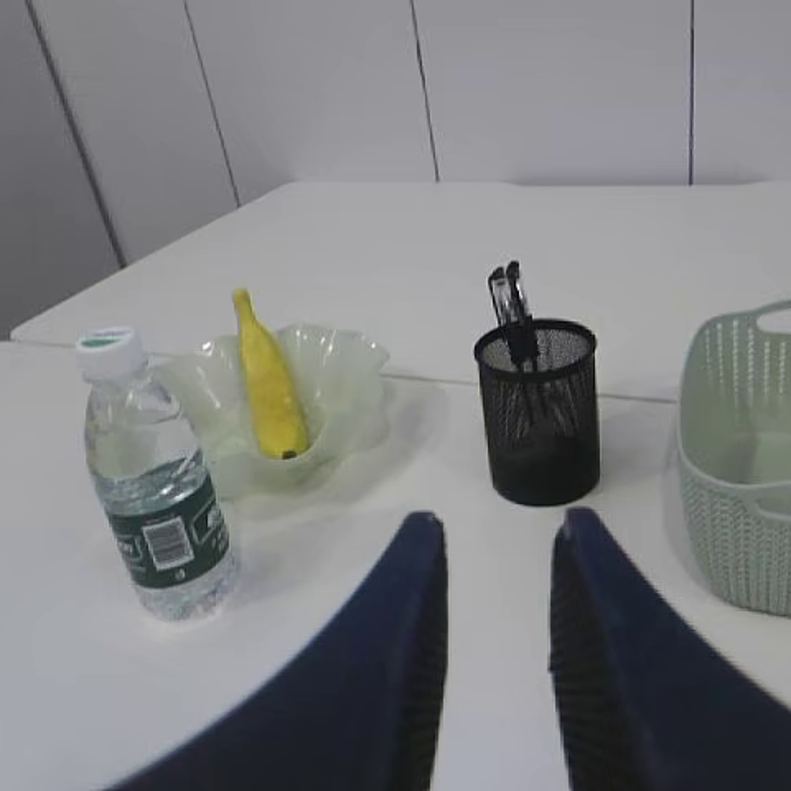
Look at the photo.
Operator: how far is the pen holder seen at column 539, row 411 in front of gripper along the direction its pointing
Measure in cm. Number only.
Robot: 35.8
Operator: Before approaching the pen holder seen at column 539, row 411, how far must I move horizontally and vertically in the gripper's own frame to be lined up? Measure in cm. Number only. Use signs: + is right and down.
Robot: (3.6, 16.9)
